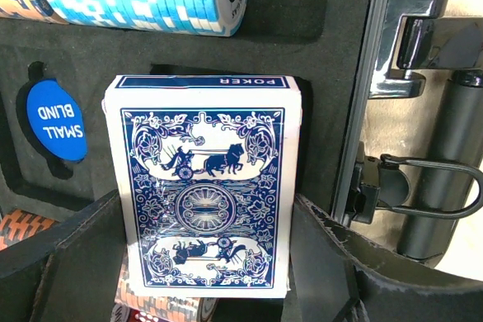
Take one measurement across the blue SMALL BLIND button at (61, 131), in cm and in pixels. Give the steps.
Actual size ≈ 4.9 cm
Edge pixels: (37, 82), (76, 161)
Size in pixels = √((76 - 37)² + (161 - 82)²) = 88 px
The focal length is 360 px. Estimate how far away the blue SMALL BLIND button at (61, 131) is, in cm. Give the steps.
Depth = focal length · actual size / size in pixels = 360 · 4.9 / 88 = 20.0 cm
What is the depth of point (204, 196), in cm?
13.0
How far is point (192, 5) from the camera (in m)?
0.12
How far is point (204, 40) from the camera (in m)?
0.13
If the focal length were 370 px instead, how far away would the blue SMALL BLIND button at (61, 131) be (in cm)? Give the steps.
Depth = focal length · actual size / size in pixels = 370 · 4.9 / 88 = 20.6 cm
